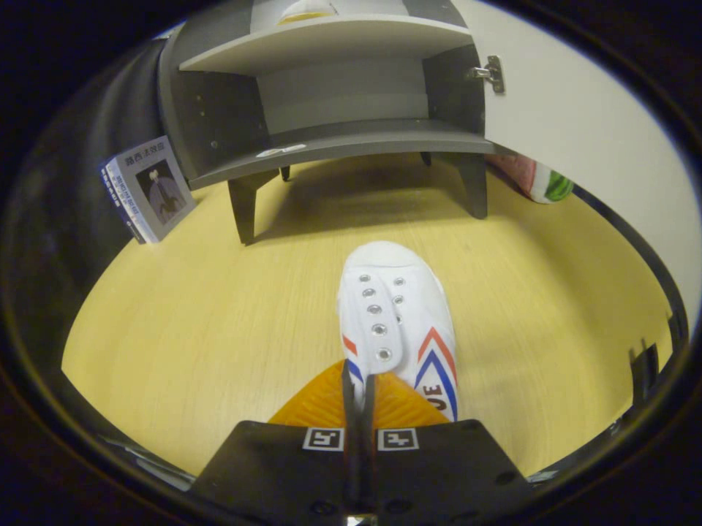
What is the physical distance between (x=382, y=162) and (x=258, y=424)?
22.90 inches

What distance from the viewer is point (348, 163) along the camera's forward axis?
544mm

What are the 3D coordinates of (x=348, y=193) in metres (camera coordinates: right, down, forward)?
(-0.005, -0.137, 0.399)

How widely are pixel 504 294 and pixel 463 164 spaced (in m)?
0.200

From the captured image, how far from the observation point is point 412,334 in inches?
5.69

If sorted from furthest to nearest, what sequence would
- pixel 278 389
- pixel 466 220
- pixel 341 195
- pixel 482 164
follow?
pixel 341 195, pixel 466 220, pixel 482 164, pixel 278 389

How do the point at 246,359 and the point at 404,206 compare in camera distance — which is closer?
the point at 246,359

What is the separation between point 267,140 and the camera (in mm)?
358

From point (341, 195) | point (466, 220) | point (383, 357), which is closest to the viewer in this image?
point (383, 357)

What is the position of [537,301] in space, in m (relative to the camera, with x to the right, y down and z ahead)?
(0.183, 0.041, 0.181)

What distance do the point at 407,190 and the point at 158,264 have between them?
47.6cm

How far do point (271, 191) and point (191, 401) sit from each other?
45.3cm

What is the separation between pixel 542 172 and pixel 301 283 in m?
0.418

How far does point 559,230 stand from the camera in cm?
25.7

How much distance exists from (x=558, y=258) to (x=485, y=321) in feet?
0.528

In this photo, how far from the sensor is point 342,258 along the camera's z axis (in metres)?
0.270

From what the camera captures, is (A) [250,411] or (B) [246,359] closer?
(A) [250,411]

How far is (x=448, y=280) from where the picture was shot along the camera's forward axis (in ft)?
0.728

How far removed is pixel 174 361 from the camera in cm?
18.4

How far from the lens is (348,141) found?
0.225 m

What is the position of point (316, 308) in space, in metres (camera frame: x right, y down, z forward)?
(-0.033, 0.049, 0.220)

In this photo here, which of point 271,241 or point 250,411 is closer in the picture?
point 250,411

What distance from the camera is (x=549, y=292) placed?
185 millimetres
